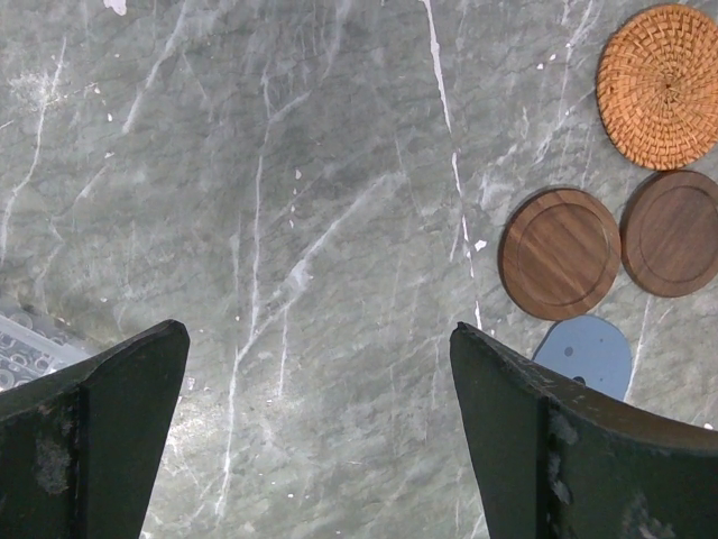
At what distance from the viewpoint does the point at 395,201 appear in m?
0.310

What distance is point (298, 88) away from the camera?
11.35 inches

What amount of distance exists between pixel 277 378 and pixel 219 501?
0.295 feet

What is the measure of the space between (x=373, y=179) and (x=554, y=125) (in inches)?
5.10

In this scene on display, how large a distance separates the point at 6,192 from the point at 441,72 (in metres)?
0.266

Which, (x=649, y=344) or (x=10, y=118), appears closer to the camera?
(x=10, y=118)

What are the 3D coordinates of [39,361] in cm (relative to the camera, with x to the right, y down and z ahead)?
(-18.4, 5.3, 26.7)

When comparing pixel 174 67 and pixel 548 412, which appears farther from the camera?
pixel 174 67

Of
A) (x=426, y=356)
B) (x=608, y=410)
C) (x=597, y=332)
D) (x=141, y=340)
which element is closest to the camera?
(x=608, y=410)

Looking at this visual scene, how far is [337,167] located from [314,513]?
230 millimetres

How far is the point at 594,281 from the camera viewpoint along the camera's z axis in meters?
0.342

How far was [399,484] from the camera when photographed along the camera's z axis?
0.335m

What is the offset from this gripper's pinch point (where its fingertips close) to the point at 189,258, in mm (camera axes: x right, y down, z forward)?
(-89, -25, 138)

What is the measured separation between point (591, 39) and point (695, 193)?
0.431 feet

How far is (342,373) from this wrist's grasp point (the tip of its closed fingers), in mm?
175

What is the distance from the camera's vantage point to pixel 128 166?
0.273m

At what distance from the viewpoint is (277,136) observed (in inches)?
11.38

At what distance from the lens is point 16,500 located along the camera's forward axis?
6.6cm

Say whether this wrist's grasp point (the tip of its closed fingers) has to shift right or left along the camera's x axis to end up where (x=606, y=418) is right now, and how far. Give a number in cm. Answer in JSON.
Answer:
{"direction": "right", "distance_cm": 5.3}

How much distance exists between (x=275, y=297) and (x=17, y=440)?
23.5 centimetres

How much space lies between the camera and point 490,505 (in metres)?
0.114

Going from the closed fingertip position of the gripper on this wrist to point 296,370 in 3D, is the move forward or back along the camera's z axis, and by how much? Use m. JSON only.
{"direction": "forward", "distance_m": 0.161}

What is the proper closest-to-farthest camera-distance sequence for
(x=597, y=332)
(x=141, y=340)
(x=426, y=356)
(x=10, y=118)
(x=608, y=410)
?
(x=608, y=410) → (x=141, y=340) → (x=10, y=118) → (x=426, y=356) → (x=597, y=332)

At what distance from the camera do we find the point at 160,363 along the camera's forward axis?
0.124 m

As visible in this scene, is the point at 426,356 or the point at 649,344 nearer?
the point at 426,356

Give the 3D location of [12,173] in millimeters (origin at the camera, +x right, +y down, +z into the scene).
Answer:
(-194, -54, 259)

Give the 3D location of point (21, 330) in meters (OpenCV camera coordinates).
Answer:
(-0.175, 0.032, 0.241)
